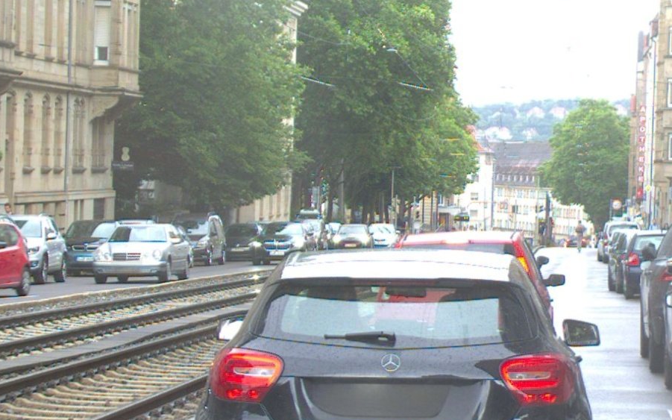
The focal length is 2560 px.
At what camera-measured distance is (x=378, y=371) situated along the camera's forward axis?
34.8 feet

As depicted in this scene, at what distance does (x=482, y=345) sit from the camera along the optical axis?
35.3 feet

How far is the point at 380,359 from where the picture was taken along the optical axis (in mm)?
10669

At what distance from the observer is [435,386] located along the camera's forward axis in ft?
34.6

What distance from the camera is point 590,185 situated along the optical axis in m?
10.6

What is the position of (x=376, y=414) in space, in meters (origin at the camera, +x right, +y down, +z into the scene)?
(0.17, 0.84, 10.58)

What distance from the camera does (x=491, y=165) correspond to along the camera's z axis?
424 inches

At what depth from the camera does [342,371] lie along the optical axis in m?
10.6

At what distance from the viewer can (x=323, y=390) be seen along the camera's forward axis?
10.7 meters

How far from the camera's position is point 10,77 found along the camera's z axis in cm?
7330
